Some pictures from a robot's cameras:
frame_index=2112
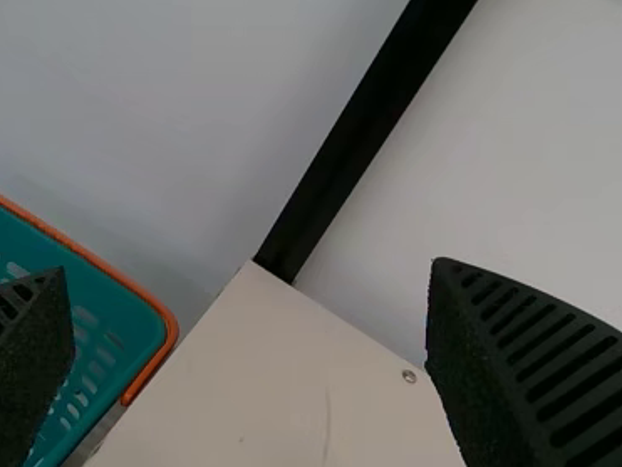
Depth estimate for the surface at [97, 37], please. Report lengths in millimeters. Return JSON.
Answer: {"value_mm": 596}
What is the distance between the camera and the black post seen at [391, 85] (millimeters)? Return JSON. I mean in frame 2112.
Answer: {"value_mm": 498}
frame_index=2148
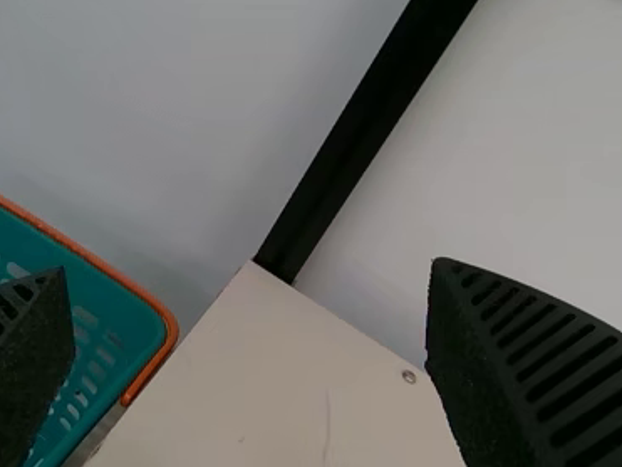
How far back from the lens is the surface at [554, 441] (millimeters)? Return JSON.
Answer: {"value_mm": 85}
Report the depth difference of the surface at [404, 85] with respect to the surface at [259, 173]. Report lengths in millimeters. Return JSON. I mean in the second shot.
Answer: {"value_mm": -115}
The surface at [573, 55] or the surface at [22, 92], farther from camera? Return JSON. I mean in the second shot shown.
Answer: {"value": "surface at [22, 92]"}
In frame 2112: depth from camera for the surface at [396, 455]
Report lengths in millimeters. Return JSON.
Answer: {"value_mm": 476}
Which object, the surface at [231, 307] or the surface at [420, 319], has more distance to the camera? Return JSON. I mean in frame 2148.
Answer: {"value": "surface at [420, 319]"}
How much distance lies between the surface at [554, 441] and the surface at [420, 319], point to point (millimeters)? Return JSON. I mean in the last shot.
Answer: {"value_mm": 551}
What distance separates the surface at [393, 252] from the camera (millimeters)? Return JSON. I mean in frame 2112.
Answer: {"value_mm": 613}
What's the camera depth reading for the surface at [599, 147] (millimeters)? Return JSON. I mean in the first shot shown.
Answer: {"value_mm": 542}
